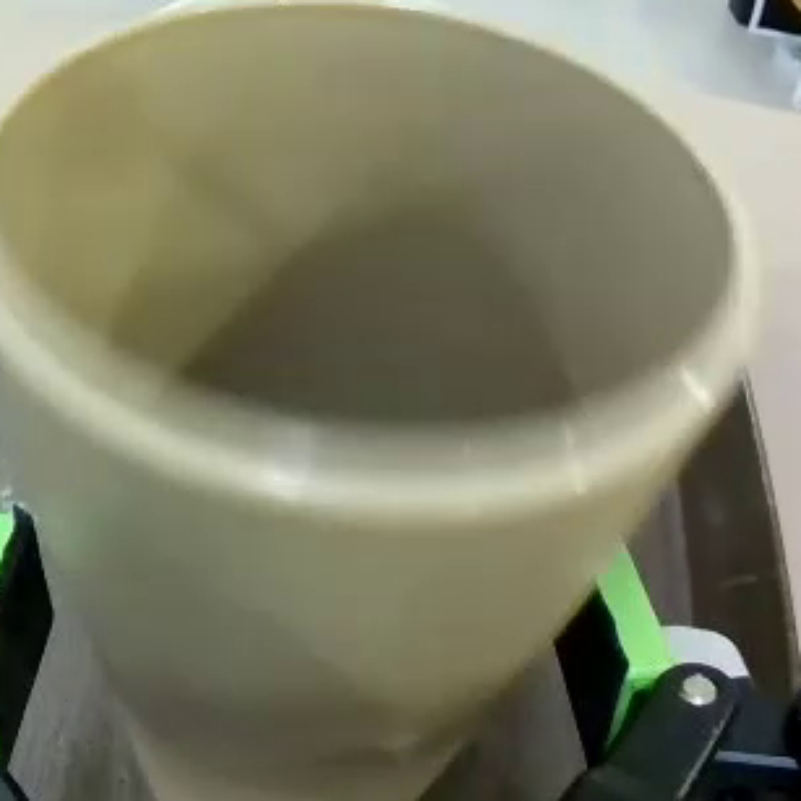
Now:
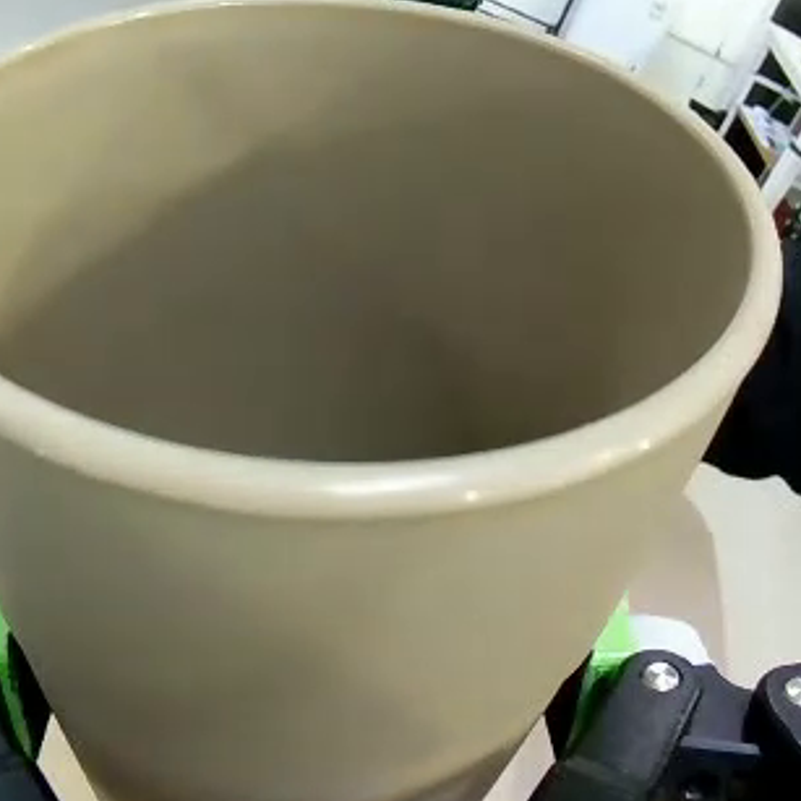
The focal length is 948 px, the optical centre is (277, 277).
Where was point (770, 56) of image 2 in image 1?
out of view
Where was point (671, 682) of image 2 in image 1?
on the gripper
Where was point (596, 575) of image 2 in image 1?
on the gripper
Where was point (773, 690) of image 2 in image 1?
on the gripper
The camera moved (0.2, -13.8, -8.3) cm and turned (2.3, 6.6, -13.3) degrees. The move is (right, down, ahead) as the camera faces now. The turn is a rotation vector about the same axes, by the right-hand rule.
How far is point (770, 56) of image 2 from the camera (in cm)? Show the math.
Match in image 1: out of view, so can't triangulate
Depth by eye ~ 278.7 cm
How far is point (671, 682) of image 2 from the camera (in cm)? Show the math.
Match in image 1: it moves with the camera, so can't triangulate
Depth by eye ~ 9.3 cm
